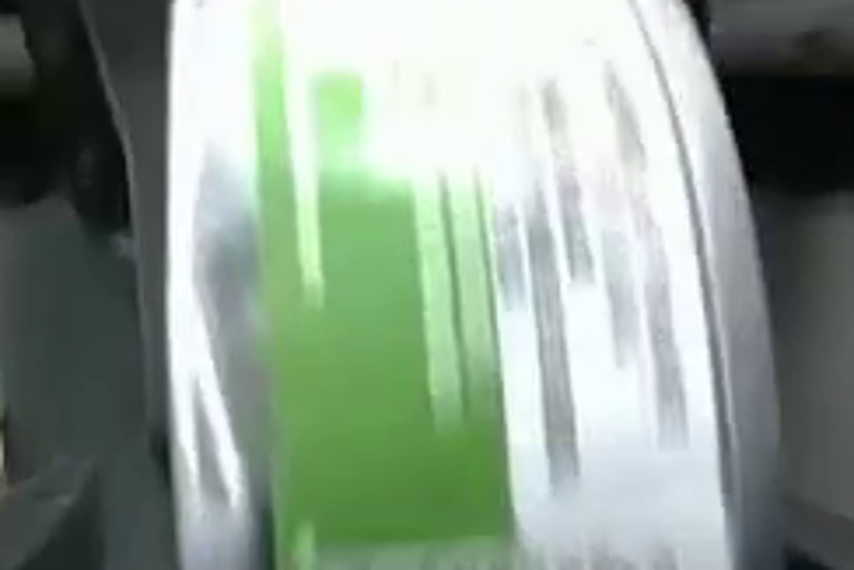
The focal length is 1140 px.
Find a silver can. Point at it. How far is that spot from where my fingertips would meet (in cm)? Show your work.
Where the fingertips would meet: pixel (391, 506), depth ≈ 11.0 cm
Silver can: pixel (474, 368), depth ≈ 7.3 cm
Forward = object depth − fingertip depth = 7.3 − 11.0 = -3.7 cm
Right of the fingertips ≈ 0.2 cm
Down from the fingertips ≈ -1.5 cm
Distance = √(forward² + right² + down²) = √((-3.7)² + 0.2² + (-1.5)²) = 4.0 cm
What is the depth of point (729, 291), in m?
0.075
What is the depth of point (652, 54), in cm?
8.3
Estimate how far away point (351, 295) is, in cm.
7.4
